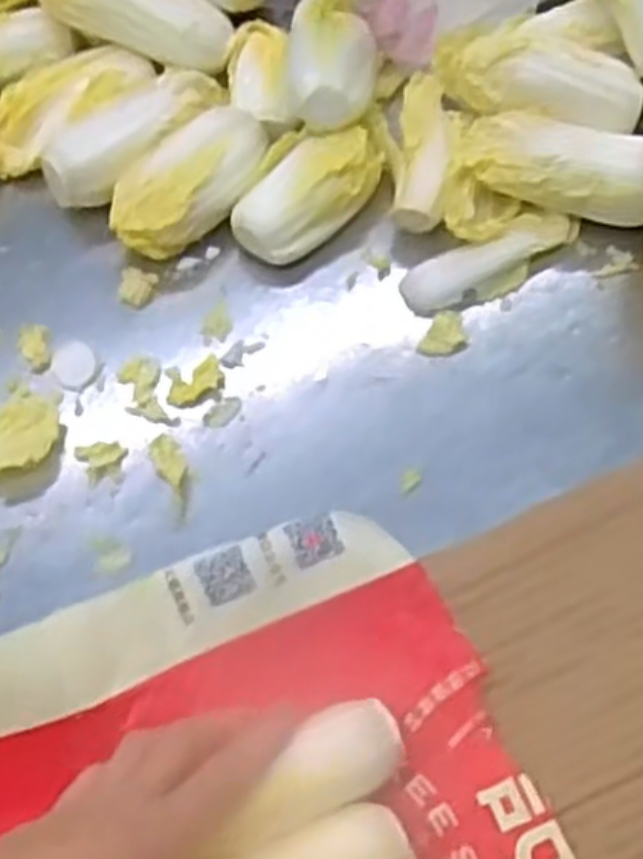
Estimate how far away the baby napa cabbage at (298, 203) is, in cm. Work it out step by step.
Edges: (371, 131), (248, 254)
Real span ≈ 9.8 cm
Span in the image = √((371 − 248)² + (254 − 131)²) = 174 px
Focal length ≈ 1050 px
Depth = focal length × real span / span in the image = 1050 × 9.8 / 174 = 59.1 cm
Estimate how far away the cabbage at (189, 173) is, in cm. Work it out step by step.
Edges: (118, 240), (262, 124)
Real span ≈ 10.5 cm
Span in the image = √((262 − 118)² + (240 − 124)²) = 185 px
Depth = focal length × real span / span in the image = 1050 × 10.5 / 185 = 59.6 cm
